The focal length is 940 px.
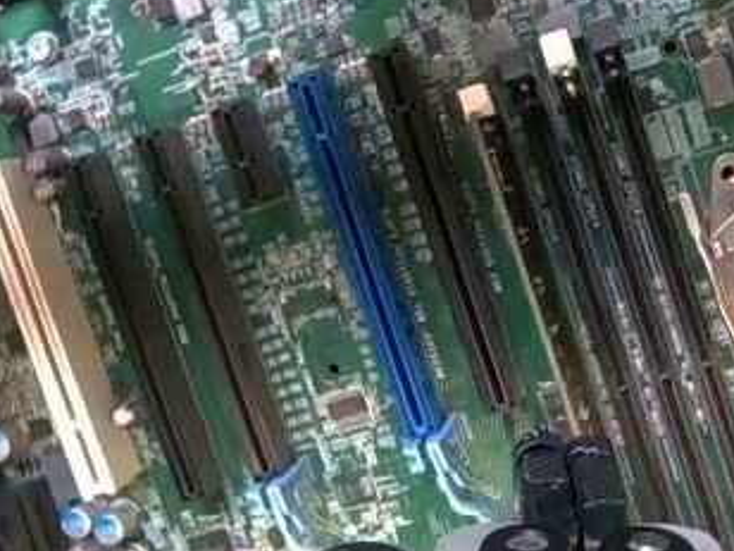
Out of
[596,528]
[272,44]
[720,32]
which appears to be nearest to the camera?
[596,528]

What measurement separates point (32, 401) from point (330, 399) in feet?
0.262

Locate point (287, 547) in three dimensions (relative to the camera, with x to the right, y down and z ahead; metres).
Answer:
(-0.020, 0.069, 0.251)

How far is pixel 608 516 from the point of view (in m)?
0.127

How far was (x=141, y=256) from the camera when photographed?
0.798 feet

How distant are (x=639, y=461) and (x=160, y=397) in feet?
0.389

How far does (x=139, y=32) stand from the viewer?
0.238 meters

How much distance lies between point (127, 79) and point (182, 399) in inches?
3.20

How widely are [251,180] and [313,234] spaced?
0.021 m

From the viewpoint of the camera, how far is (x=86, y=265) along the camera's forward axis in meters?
0.251

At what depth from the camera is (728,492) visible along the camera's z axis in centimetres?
21.9

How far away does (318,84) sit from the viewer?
21.9 centimetres

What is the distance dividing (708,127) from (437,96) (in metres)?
0.064

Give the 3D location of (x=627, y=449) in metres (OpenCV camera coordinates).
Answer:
(0.063, 0.042, 0.224)

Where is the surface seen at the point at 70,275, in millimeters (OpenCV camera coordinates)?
(-74, 0, 250)

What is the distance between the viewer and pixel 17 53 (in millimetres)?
246

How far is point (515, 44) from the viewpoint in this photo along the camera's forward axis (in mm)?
211

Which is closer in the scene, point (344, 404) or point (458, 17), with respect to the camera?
point (458, 17)

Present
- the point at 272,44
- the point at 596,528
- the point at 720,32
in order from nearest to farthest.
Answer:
the point at 596,528 → the point at 720,32 → the point at 272,44

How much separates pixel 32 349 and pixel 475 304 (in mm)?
109

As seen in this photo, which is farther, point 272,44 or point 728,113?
point 272,44

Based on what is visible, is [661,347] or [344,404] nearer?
[661,347]

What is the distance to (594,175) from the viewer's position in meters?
0.210
